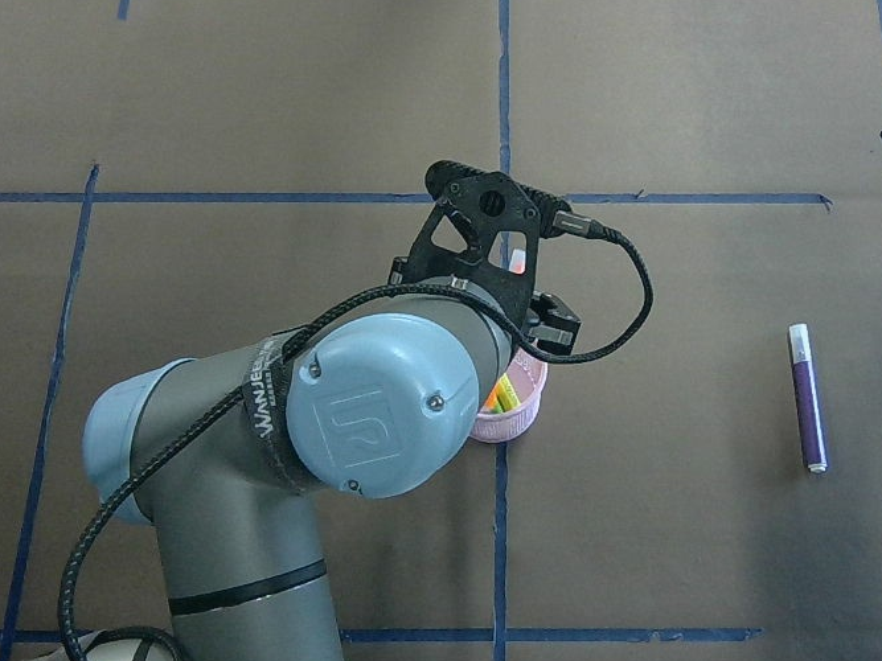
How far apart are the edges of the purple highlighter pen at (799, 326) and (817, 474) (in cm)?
13.5
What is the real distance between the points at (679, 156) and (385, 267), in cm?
30.8
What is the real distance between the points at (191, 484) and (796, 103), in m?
0.73
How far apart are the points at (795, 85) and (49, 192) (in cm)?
74.6
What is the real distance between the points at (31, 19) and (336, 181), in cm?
38.7
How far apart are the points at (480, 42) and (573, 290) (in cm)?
29.2
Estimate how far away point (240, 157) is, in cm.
91.2
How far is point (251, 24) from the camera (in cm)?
96.8
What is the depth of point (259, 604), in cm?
42.3
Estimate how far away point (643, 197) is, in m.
0.90
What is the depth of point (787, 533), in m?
0.79
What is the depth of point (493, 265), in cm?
52.6
